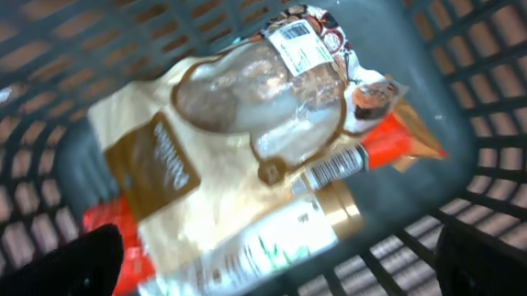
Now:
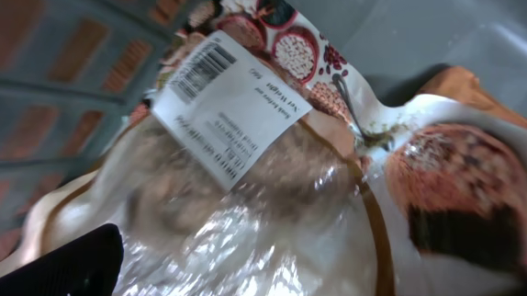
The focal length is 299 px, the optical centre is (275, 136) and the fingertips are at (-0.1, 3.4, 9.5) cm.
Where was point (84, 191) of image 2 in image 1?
[212, 62]
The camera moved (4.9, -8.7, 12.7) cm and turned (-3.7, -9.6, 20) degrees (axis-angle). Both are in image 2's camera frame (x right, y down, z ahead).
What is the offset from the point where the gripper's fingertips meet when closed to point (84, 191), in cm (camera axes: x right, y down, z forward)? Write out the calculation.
Same point in image 1: (212, 62)
Lens distortion: small
With the camera's turn undone = (212, 62) rotated by (3.7, 9.6, -20) degrees = (237, 61)
Disparity in x = 237 − 84 = 153 px
Pixels from centre = 237 − 275 = -38 px
Depth = (focal length × move right − pixels from centre × move ahead) / disparity = (299 × 4.9 − (-38) × 12.7) / 153 = (1465.1 − (-482.6)) / 153 = 1947.7 / 153 = 12.7 cm
Right of the camera = (x − centre x) × depth / focal length = (84 − 275) × 12.7 / 299 = -8.1 cm
Down from the camera = (y − centre y) × depth / focal length = (191 − 136) × 12.7 / 299 = 2.3 cm
Offset = (right, down, depth) − fingertips = (-8.1, 2.3, 12.7) − (-0.1, 3.4, 9.5) = (-8.0, -1.1, 3.2) cm
Between the fingers? no
